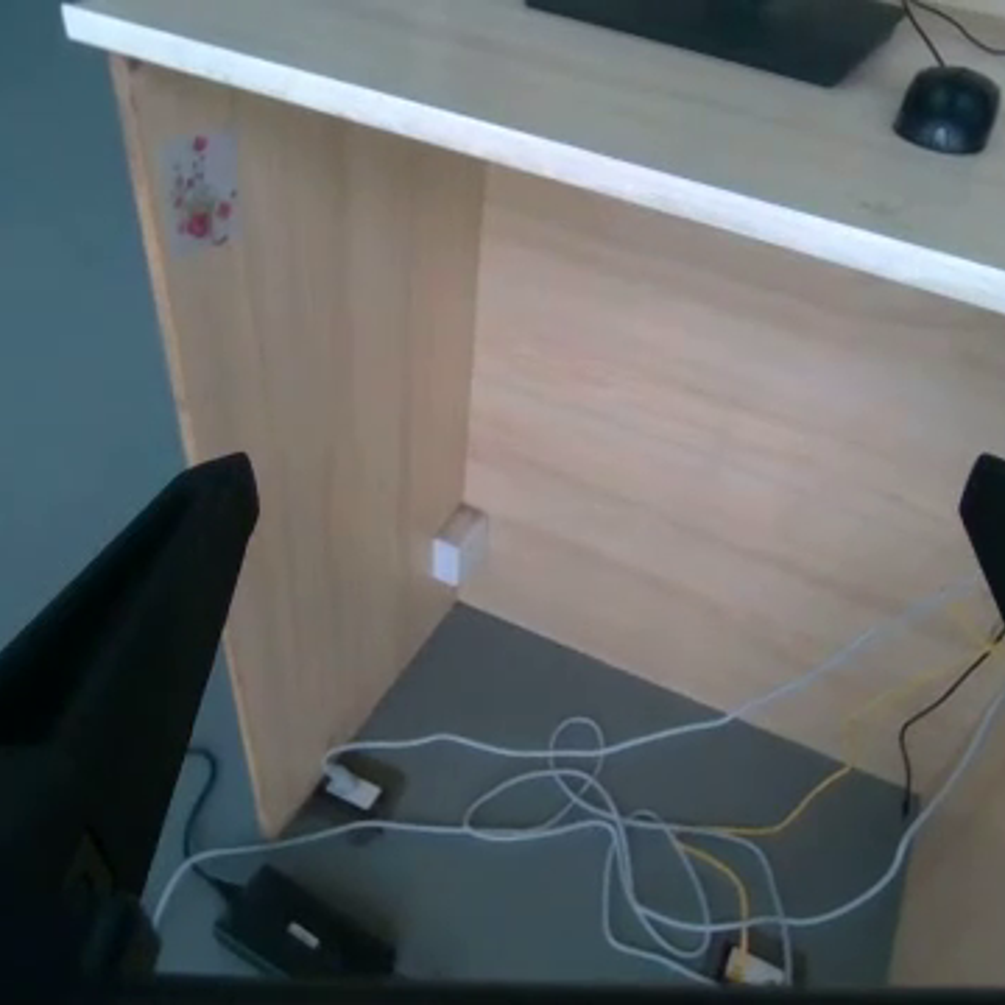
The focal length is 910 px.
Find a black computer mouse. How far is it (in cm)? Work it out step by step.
Location: (944, 124)
Endpoints: (908, 94), (992, 125)
Size in the image = √((992 − 908)² + (125 − 94)²) = 90 px
Physical size ≈ 4.7 cm
Distance = focal length × physical size ÷ size in the image = 910 × 4.7 ÷ 90 = 47.5 cm
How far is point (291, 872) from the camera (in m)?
1.227
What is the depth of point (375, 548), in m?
1.114
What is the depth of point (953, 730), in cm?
127.5
